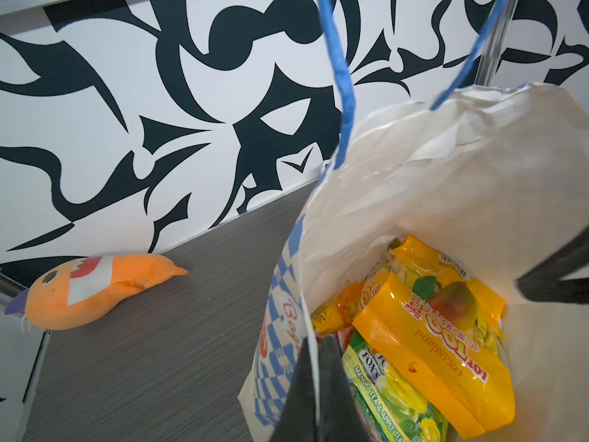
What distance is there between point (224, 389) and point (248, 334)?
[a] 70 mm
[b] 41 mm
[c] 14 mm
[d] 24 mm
a
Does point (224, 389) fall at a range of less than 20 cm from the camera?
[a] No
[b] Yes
a
